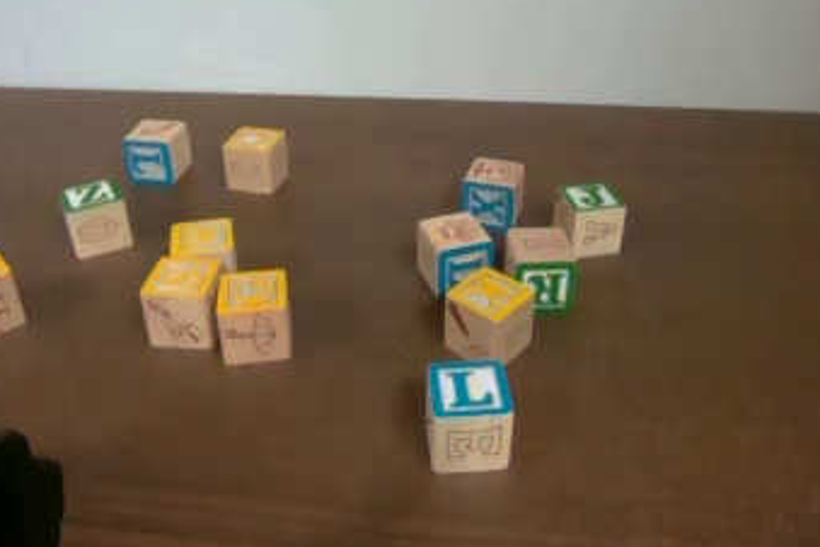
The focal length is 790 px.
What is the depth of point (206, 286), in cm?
35.9
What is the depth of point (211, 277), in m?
0.364
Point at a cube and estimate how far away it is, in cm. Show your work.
Location: (470, 407)
Opposite edges: (470, 361), (470, 470)
Apparent size = 470 − 361 = 109 px
Actual size ≈ 4.1 cm
Distance = focal length × actual size / apparent size = 790 × 4.1 / 109 = 29.7 cm
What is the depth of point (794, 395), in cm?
34.5
